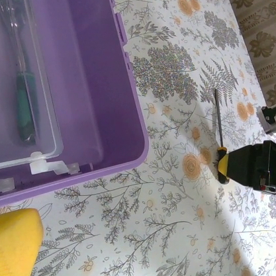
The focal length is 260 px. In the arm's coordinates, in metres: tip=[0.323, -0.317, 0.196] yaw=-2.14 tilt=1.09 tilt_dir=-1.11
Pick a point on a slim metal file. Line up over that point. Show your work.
Slim metal file: at (223, 177)
Where the gripper would land: (20, 229)
Error right in the image: about 0.284 m
Error up in the image: about 0.082 m
Image right, in the arm's axes = (cos(yaw), sin(yaw)) = (cos(-2.14), sin(-2.14)) = (-0.539, -0.842)
Image up, in the arm's axes = (-sin(yaw), cos(yaw)) = (0.842, -0.539)
Move = error right * image right + error up * image up = 0.284 * (-0.539, -0.842) + 0.082 * (0.842, -0.539) = (-0.084, -0.283) m
Target = tip + move = (0.323, -0.317) + (-0.084, -0.283) = (0.239, -0.600) m
Distance to move = sqrt((-0.084)^2 + (-0.283)^2) = 0.295 m
Lined up before the move (within 0.02 m)? 0.295 >= 0.02, so no
